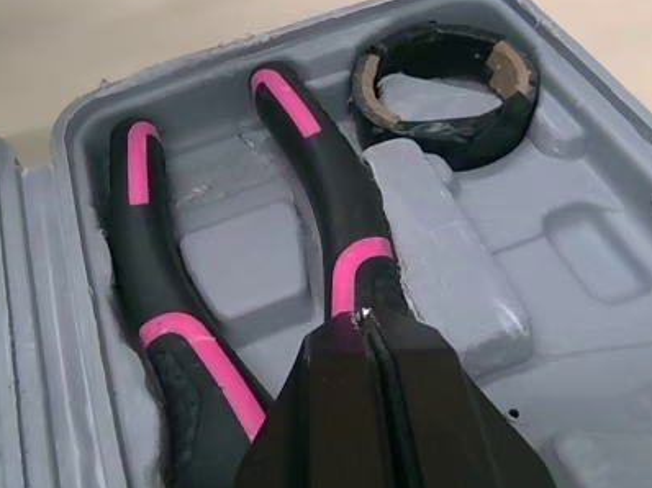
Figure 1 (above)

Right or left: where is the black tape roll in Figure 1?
right
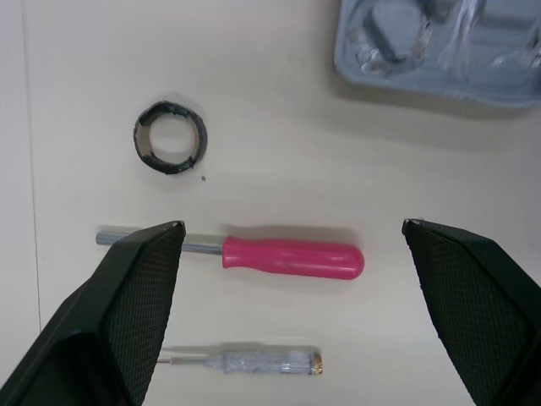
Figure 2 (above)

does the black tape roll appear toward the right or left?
left
